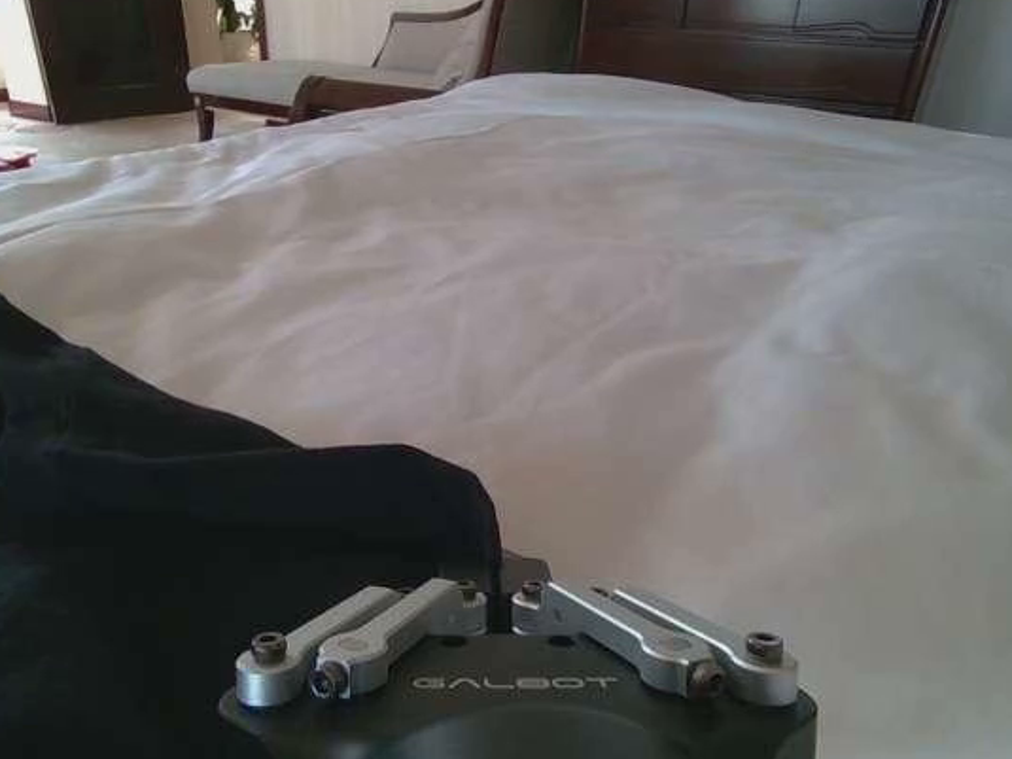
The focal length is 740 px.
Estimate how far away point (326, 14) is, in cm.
386.0
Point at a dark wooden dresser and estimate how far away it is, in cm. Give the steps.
Pixel: (821, 31)
Edges: (582, 24), (939, 37)
Span in pixels = √((939 - 582)² + (37 - 24)²) = 357 px
Real span ≈ 111.9 cm
Distance from the camera = focal length · real span / span in pixels = 740 · 111.9 / 357 = 231.9 cm
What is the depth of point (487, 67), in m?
2.660
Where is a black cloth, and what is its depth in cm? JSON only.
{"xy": [86, 536], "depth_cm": 21.9}
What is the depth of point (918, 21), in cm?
212.5
